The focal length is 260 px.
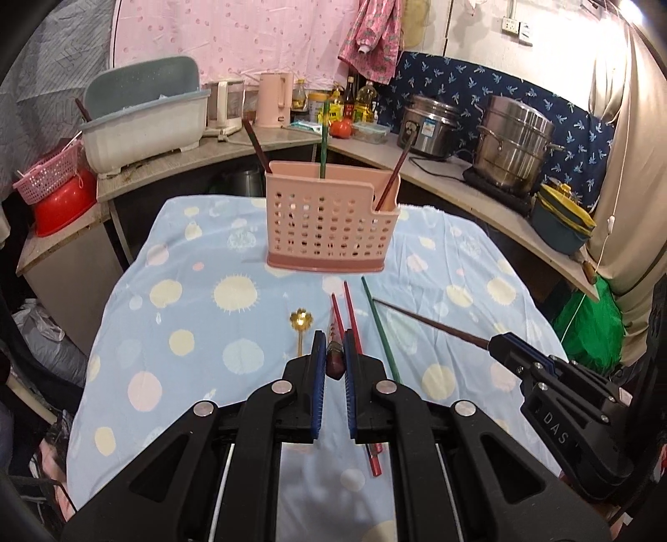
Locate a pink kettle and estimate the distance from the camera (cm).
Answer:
(273, 99), 83.8 cm

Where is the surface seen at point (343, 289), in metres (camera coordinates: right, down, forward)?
(0.014, 0.027, 0.369)

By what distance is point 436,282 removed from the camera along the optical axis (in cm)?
39.7

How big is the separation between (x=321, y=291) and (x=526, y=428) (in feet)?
1.150

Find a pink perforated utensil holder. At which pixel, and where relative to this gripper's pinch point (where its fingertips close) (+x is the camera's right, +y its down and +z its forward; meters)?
[331,222], offset (-0.004, -0.099, 0.210)

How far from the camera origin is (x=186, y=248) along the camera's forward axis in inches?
15.24

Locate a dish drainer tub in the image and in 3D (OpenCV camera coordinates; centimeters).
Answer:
[146,121], at (-49.6, -39.4, 45.3)

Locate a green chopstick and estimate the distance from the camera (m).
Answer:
(380, 329), 0.323 m

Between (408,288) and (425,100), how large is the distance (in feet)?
2.935

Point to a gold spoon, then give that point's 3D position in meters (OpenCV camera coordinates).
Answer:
(300, 325), at (-0.041, 0.067, 0.309)

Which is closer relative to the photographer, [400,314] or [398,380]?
[398,380]

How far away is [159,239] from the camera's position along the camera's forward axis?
0.382m

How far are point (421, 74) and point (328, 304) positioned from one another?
4.333 ft

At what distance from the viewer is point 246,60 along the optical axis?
74.7 cm

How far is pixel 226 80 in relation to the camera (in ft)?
2.135

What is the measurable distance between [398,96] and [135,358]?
60.88 inches

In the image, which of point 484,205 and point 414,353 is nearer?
point 414,353

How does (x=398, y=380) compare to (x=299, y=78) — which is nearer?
(x=398, y=380)

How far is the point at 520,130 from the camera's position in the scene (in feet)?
1.877

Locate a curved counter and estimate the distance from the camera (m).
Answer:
(458, 187), 0.758 m

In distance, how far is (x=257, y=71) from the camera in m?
0.822

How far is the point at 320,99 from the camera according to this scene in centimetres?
101.1

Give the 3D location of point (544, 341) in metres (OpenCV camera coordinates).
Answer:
(0.359, 0.121, 0.317)
